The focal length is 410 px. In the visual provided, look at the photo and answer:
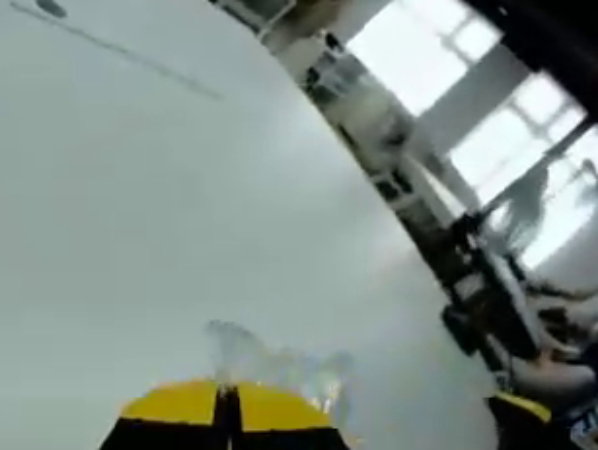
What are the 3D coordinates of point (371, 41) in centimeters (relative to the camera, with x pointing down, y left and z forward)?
(-237.1, -102.1, 502.8)

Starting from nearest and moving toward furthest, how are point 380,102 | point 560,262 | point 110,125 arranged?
1. point 110,125
2. point 560,262
3. point 380,102

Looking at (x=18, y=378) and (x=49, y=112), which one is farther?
(x=49, y=112)

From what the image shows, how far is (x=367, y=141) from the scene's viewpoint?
484.4 centimetres

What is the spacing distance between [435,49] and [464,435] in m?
5.092

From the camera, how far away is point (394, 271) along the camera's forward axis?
1.931 ft

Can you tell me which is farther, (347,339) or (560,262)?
(560,262)

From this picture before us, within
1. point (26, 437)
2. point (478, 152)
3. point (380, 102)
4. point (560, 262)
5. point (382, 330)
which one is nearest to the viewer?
point (26, 437)

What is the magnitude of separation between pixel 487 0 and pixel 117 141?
520.8 centimetres

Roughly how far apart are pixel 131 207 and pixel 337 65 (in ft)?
15.397

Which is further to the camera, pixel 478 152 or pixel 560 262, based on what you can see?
pixel 478 152

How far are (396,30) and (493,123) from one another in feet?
5.829

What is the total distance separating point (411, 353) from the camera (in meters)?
0.448

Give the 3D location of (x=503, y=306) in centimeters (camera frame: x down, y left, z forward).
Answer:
(17.0, -41.9, 75.7)

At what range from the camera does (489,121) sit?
4.304 m

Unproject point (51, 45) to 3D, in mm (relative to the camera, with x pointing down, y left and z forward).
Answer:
(-155, 211, 286)

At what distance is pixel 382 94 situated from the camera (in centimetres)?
480.3

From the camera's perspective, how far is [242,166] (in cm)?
42.7

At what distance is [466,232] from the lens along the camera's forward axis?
3.186 ft

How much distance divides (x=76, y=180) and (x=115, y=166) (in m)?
0.042

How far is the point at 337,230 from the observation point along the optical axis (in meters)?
0.516

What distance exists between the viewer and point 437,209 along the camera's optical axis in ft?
6.776

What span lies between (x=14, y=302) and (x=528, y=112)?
16.387 feet
